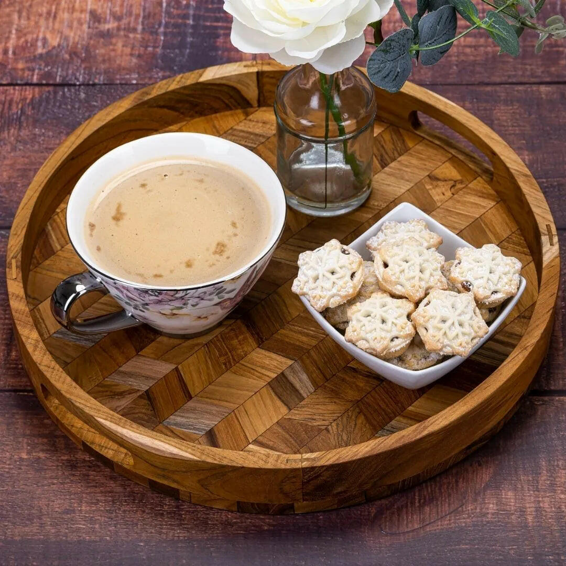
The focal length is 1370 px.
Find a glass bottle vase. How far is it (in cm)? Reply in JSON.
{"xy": [325, 140], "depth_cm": 81.8}
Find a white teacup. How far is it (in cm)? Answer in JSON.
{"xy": [148, 296], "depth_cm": 75.4}
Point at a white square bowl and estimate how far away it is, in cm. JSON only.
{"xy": [448, 253], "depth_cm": 81.3}
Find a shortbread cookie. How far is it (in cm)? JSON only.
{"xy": [329, 275], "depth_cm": 76.4}
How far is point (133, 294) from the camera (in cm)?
75.7
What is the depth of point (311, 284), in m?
0.765
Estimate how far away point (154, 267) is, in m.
0.782
